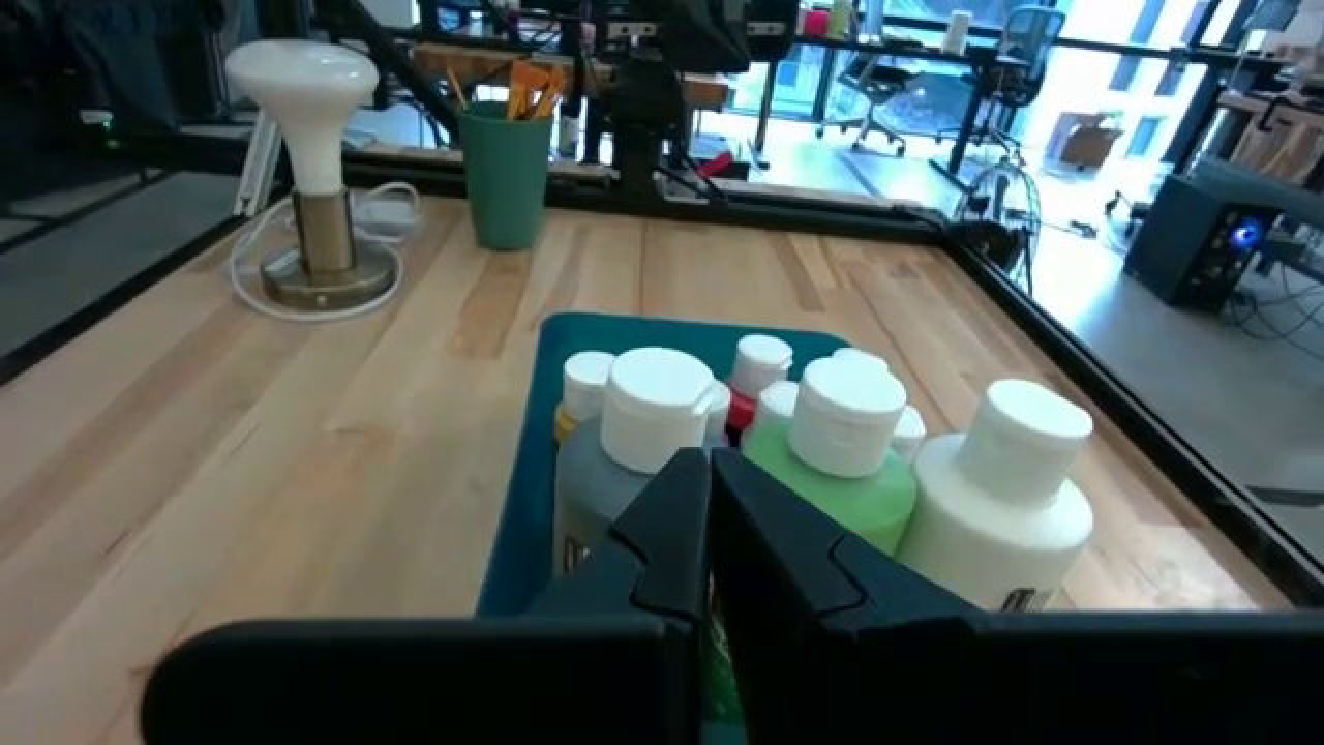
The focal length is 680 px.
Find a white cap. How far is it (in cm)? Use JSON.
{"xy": [853, 396], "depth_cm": 17.2}
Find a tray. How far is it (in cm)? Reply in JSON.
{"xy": [576, 332], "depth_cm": 40.1}
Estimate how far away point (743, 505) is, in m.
0.08
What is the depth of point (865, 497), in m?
0.17
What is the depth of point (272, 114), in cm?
44.7
